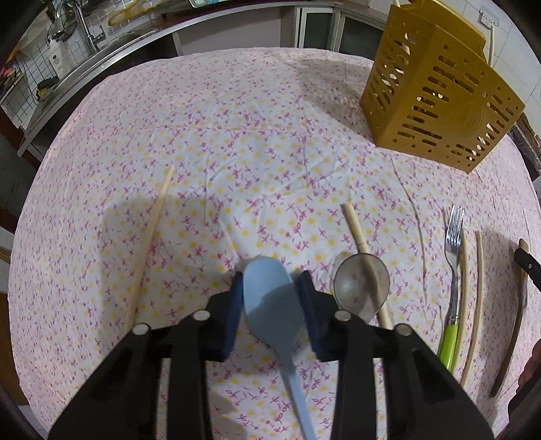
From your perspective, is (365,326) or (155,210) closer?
(365,326)

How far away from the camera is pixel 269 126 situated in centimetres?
16.7

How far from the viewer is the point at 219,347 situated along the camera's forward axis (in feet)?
0.211

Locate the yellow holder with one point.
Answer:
(440, 91)

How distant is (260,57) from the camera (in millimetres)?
224

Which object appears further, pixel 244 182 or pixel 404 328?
pixel 244 182

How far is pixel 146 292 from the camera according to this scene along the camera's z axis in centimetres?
11.7

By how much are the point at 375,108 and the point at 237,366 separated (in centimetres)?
23.5

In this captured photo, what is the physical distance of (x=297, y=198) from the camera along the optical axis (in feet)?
0.467

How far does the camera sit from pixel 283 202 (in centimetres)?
14.1

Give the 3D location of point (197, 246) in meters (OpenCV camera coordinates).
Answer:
(-0.048, 0.016, 0.130)

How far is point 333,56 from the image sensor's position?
231 mm

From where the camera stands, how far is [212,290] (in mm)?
120

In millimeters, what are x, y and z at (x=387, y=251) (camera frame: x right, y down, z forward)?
(82, 21, 129)

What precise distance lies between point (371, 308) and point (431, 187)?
0.419 feet

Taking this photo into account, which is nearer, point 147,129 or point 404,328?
point 404,328

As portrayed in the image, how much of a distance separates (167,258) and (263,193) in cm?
7.9

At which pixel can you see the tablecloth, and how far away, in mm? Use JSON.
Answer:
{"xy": [237, 142], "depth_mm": 160}

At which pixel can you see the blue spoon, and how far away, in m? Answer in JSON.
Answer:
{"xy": [271, 298], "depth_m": 0.113}

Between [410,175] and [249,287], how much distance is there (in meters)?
0.164

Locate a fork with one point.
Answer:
(453,250)
